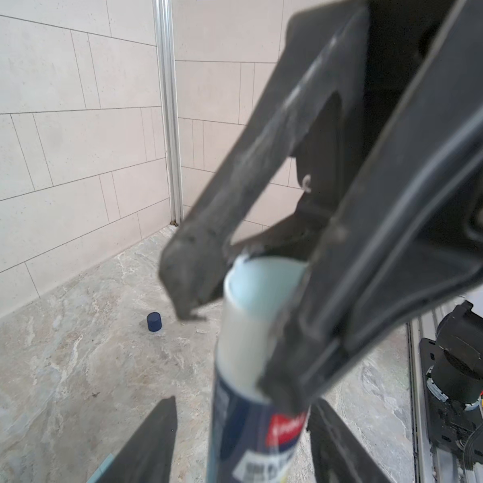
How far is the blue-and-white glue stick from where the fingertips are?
About 0.031 m.
